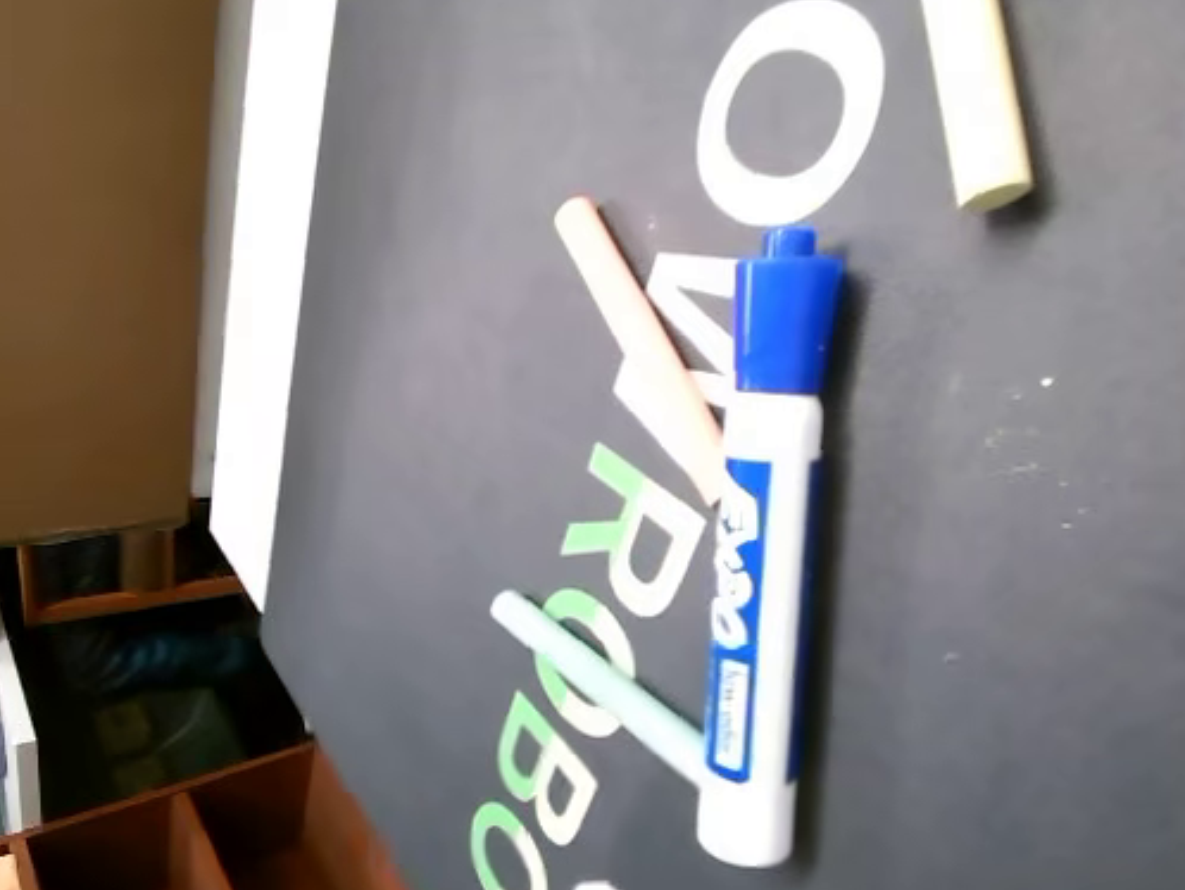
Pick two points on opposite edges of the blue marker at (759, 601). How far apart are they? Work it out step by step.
Physical span ≈ 12.2 cm
Opposite edges: (736, 865), (794, 227)
Span in the image = √((794 − 736)² + (865 − 227)²) = 641 px
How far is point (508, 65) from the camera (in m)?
0.216
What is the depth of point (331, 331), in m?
0.311
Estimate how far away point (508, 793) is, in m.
0.256
